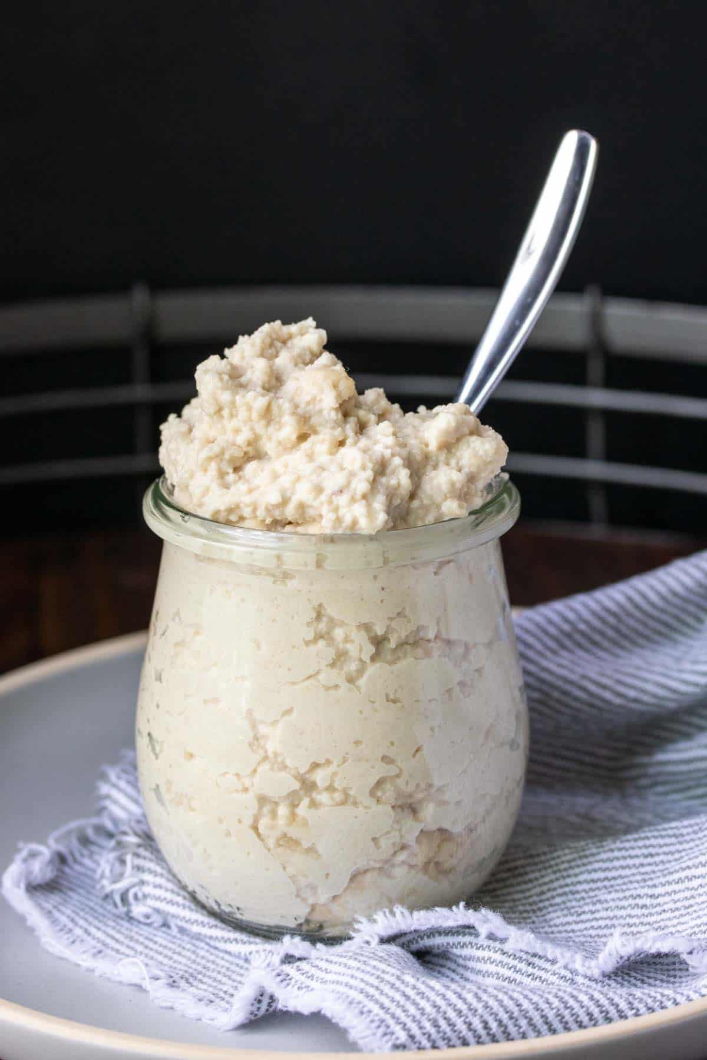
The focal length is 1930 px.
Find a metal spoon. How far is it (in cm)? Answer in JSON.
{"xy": [533, 267], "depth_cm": 41.0}
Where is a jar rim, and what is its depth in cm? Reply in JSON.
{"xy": [331, 543], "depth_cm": 34.7}
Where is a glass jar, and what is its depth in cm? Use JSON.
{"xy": [331, 715], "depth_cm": 35.7}
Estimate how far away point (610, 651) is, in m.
0.457
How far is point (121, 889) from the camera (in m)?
0.399
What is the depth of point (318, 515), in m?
0.346
